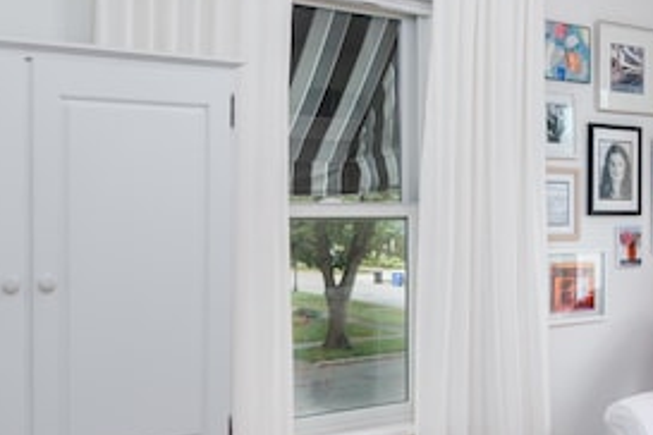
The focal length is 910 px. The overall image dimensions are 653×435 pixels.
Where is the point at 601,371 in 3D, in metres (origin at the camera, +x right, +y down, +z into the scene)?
(1.22, 0.68, 3.88)

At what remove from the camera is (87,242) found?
2.25 m

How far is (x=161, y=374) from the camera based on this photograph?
7.57ft

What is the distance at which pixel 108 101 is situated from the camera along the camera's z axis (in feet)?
7.49

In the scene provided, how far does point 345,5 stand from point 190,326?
5.05ft

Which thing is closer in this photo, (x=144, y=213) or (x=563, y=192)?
(x=144, y=213)

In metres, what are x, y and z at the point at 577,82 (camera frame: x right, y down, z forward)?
(1.08, -0.58, 3.84)

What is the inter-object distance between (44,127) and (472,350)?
186cm

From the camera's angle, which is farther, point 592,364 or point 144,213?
point 592,364

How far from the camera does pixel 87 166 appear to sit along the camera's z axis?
2.25 m

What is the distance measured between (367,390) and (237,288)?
0.78m

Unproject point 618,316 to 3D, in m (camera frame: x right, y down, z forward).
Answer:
(1.31, 0.44, 3.93)

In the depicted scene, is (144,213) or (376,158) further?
(376,158)

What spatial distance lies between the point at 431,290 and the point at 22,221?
1583 mm

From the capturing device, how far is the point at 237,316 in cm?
300

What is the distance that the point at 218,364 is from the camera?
237 cm

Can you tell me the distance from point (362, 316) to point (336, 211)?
43 centimetres

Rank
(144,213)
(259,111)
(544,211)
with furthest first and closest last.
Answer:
(544,211), (259,111), (144,213)

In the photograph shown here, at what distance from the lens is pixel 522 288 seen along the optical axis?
3534mm

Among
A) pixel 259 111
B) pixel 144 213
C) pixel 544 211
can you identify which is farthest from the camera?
pixel 544 211

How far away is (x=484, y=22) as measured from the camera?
11.5 ft

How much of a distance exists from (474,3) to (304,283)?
1.24m

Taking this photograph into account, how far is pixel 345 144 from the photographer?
11.3ft
